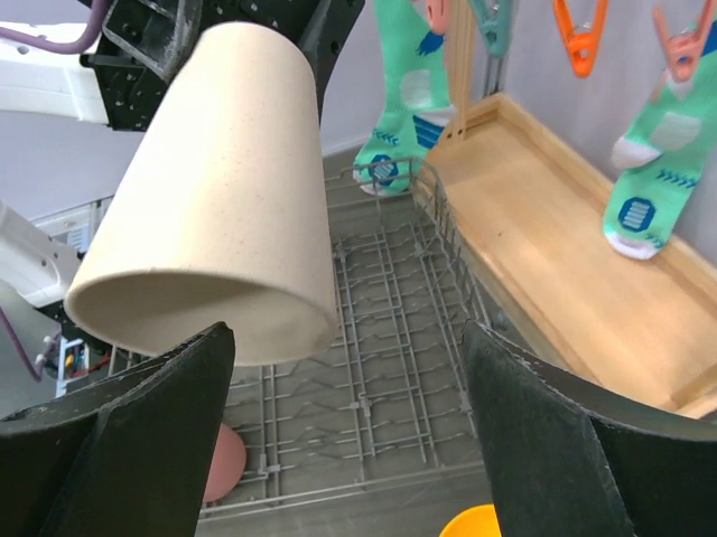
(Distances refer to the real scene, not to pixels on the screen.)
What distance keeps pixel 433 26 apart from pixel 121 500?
532 millimetres

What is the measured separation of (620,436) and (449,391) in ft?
1.65

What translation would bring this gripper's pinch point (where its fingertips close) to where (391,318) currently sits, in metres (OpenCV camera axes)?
(0.049, 0.043, 0.458)

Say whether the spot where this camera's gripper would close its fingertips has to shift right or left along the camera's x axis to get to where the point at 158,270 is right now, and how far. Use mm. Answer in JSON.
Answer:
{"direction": "left", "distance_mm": 50}

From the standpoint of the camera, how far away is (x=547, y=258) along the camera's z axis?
62.9 centimetres

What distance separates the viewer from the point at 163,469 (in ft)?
0.31

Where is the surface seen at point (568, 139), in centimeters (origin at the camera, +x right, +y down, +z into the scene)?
(35.1, -22.2, 72.7)

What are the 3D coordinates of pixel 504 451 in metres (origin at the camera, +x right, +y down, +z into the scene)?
(0.037, 0.045, 0.109)

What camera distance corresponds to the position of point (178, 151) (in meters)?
0.14

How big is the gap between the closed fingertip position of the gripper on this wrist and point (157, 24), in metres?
0.18

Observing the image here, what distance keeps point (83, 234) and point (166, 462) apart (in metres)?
0.81

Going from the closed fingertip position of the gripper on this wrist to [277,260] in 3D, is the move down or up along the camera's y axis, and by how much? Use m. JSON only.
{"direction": "up", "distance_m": 0.024}

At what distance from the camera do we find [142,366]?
0.337ft

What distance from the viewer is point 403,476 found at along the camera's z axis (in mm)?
489

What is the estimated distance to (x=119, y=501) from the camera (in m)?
0.08

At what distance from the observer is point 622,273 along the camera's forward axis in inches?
23.64

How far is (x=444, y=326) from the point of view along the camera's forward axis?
0.59 m

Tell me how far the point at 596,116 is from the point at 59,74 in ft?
2.21

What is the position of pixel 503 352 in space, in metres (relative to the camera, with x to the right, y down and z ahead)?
(0.037, 0.021, 0.112)

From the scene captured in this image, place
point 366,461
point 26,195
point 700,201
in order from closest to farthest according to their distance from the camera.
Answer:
1. point 366,461
2. point 700,201
3. point 26,195

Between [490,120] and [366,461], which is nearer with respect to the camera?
[366,461]

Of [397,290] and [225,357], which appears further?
[397,290]

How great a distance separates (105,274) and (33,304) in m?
0.49

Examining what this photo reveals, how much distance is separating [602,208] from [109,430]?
720 millimetres

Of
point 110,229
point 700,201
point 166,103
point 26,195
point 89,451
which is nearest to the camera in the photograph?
point 89,451

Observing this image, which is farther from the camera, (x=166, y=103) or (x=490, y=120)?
(x=490, y=120)

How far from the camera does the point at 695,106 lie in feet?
1.47
